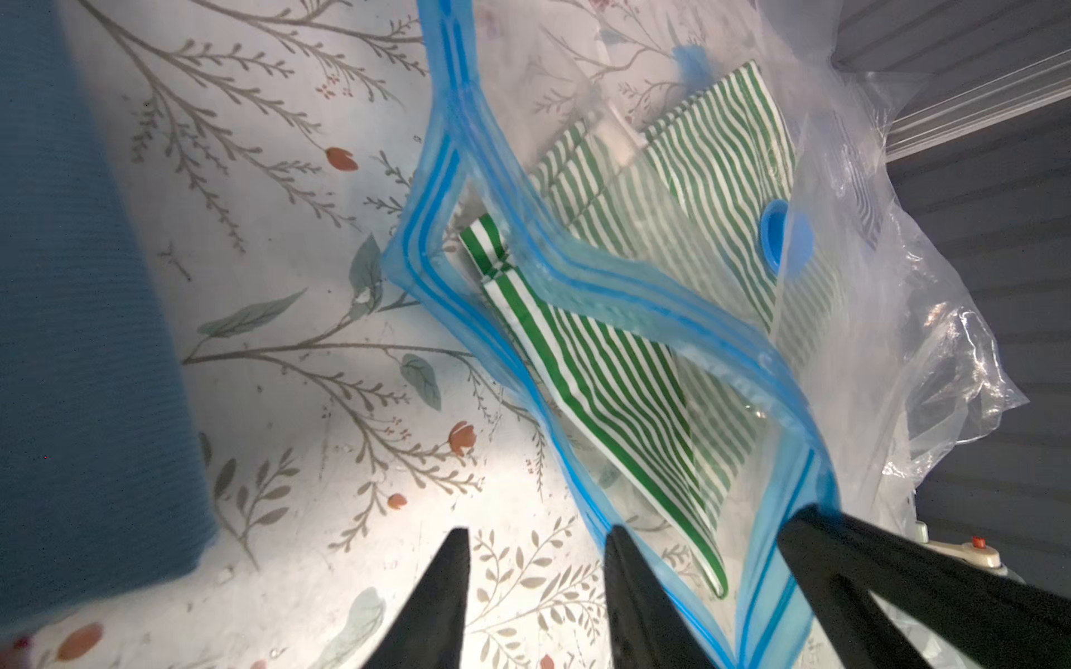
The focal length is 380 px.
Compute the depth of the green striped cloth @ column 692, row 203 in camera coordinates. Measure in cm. 22.8 cm
